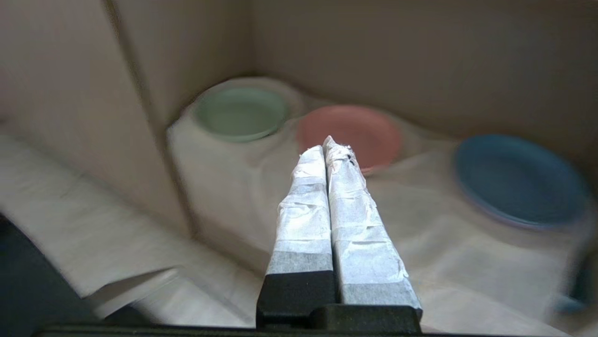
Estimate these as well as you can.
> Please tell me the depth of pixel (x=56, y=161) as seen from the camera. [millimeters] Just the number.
1258
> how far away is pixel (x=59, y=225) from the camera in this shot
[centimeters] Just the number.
102.7
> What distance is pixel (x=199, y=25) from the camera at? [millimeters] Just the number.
626
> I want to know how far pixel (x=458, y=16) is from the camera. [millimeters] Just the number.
532
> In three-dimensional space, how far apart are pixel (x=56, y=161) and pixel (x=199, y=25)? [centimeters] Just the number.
106.9
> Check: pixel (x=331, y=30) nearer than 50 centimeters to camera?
no
